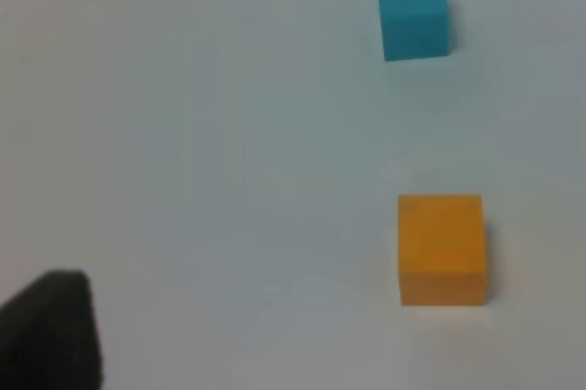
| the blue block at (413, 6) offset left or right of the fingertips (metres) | right 0.049 |
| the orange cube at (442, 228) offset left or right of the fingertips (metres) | right 0.050 |
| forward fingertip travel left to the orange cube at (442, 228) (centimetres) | 20.3 |
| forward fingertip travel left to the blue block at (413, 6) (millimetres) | 334 |
